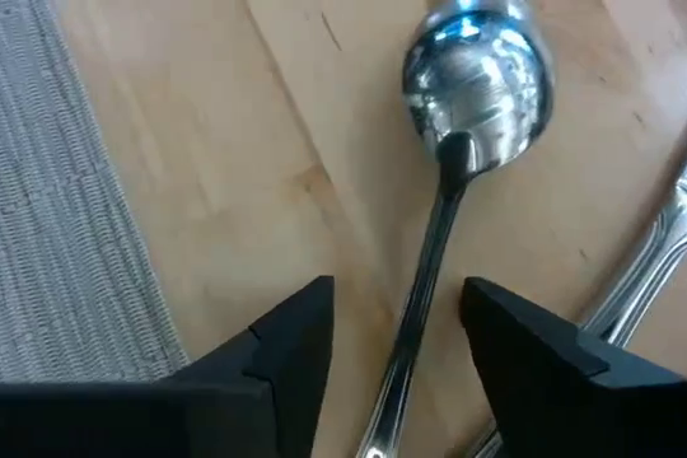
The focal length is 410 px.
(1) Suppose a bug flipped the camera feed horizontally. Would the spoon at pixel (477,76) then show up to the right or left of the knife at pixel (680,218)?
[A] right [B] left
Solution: [A] right
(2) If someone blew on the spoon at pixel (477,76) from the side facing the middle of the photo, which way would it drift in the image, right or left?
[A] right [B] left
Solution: [A] right
